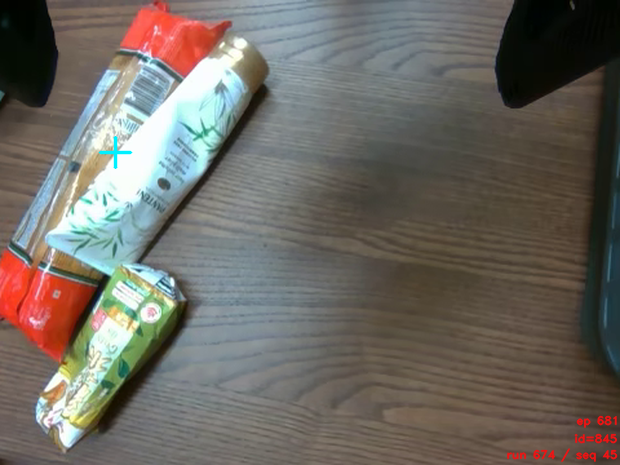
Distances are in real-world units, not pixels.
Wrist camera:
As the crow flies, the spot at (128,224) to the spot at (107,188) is 30 millimetres.
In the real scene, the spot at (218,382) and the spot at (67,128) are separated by 262 millimetres, point to point.
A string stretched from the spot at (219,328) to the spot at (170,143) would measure 151 millimetres.
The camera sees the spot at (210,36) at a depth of 339 millimetres.
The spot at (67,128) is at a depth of 364 millimetres.
